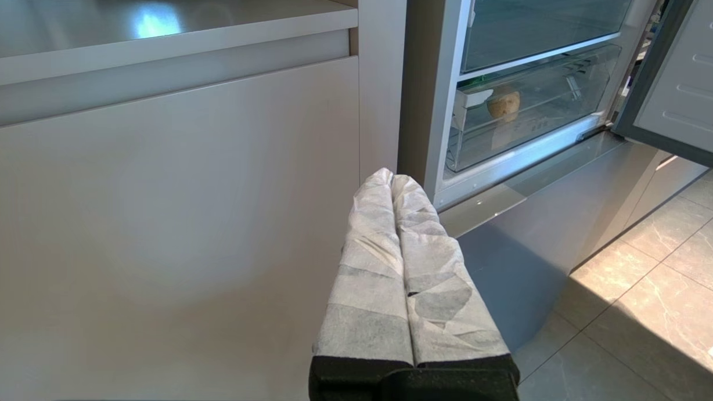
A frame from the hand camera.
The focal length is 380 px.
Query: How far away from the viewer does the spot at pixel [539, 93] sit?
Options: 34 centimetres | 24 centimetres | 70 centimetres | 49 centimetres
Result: 70 centimetres
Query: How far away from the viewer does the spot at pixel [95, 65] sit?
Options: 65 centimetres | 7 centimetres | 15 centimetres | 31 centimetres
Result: 31 centimetres
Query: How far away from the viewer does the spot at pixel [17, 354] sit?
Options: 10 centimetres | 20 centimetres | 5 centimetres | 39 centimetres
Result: 39 centimetres
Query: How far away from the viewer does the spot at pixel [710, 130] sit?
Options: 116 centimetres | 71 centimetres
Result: 71 centimetres
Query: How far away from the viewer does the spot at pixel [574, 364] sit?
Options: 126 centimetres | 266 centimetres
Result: 126 centimetres
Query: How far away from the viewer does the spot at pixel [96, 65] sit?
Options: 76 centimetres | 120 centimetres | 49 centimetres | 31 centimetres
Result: 31 centimetres
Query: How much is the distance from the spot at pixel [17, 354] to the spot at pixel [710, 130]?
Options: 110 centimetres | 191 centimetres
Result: 110 centimetres
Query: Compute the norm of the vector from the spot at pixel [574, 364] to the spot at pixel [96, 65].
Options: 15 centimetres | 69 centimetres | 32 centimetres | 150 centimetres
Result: 150 centimetres
